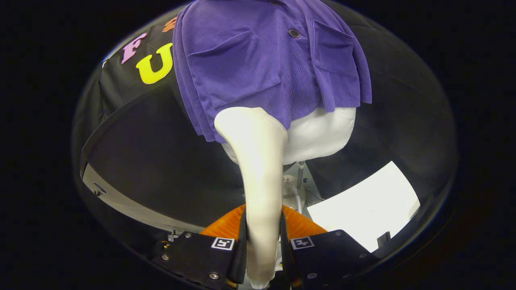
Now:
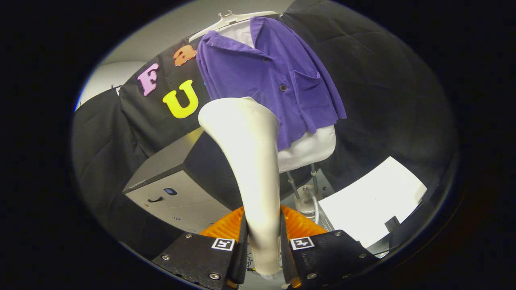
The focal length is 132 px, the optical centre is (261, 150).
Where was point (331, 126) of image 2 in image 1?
[353, 109]
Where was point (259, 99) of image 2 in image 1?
[246, 41]
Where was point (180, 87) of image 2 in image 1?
[158, 50]
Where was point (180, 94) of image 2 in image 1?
[155, 58]
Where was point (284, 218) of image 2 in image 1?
on the gripper
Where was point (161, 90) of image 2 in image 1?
[138, 56]
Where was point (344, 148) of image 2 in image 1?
hidden
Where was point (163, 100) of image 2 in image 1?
[137, 65]
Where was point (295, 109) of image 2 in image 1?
[309, 68]
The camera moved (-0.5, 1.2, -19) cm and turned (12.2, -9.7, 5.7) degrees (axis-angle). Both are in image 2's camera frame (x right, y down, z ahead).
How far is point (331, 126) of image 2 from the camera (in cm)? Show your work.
Same point in image 1: (353, 109)
Lens distortion: too large to triangulate
Depth by eye ≈ 41.9 cm
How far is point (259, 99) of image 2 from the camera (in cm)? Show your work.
Same point in image 1: (246, 41)
Lens distortion: too large to triangulate
Depth by eye ≈ 37.0 cm
